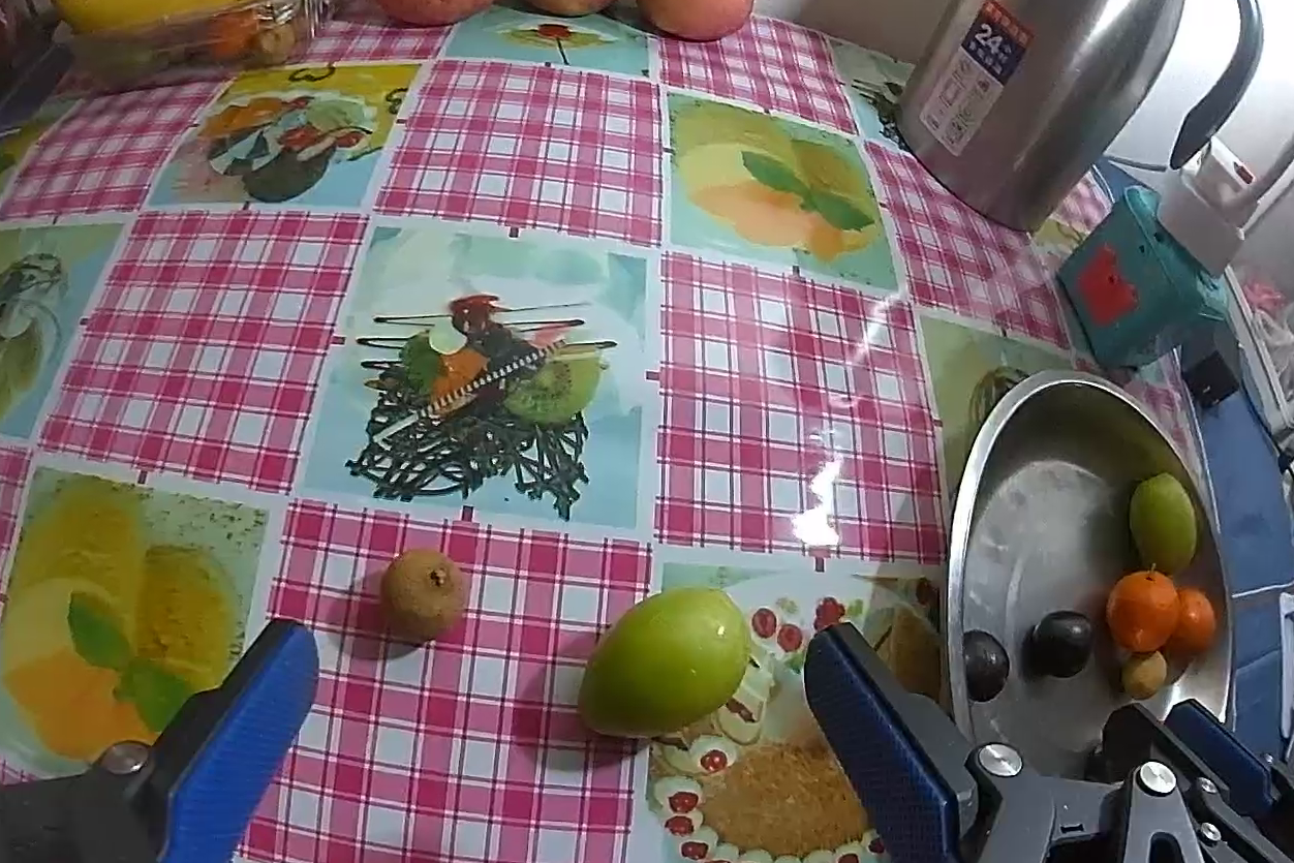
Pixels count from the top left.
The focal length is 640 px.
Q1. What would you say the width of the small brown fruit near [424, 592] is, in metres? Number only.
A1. 0.025

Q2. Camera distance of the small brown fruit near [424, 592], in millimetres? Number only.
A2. 171

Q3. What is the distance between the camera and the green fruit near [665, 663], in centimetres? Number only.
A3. 15.8

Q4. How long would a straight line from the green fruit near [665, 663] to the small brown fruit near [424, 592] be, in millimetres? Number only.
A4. 68

